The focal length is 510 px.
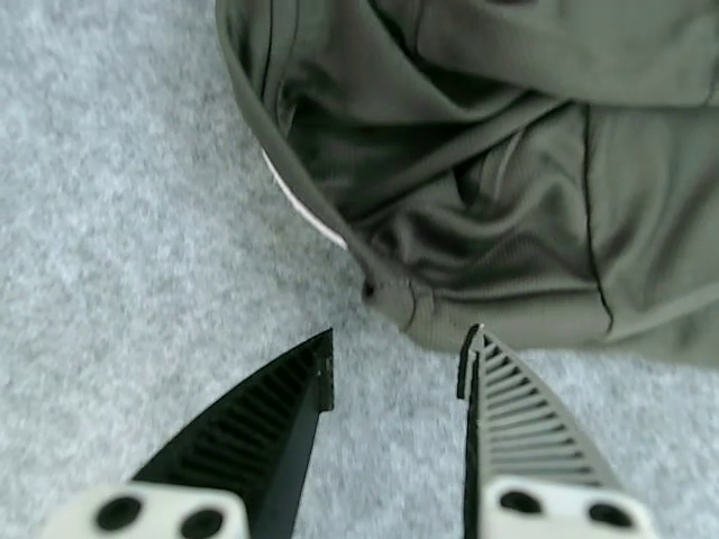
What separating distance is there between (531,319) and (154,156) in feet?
0.382

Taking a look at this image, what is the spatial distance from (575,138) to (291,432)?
116mm

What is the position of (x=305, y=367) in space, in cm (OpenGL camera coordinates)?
(-1.0, -2.3, -11.4)

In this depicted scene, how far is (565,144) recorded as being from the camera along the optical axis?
0.149 meters

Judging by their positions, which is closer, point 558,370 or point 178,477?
point 178,477

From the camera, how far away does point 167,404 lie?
0.160m

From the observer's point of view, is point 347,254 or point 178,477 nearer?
point 178,477

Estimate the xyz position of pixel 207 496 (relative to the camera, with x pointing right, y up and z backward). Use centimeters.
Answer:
(-2.0, -3.3, -7.2)

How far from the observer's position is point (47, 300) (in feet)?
0.505

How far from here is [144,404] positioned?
0.160 m

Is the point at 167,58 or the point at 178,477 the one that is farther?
the point at 167,58

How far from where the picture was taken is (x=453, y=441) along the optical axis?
0.538ft

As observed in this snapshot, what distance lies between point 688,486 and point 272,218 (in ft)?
0.534

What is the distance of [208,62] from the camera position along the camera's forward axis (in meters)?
0.143

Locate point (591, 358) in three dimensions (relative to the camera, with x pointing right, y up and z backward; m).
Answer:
(0.076, -0.029, -0.161)

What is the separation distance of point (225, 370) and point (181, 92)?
8.3cm

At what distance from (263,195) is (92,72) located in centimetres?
5.8

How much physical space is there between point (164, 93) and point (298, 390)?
93mm

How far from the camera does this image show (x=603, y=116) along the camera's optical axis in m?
0.147

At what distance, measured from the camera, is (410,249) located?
0.145 m

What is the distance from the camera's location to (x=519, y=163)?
0.485ft
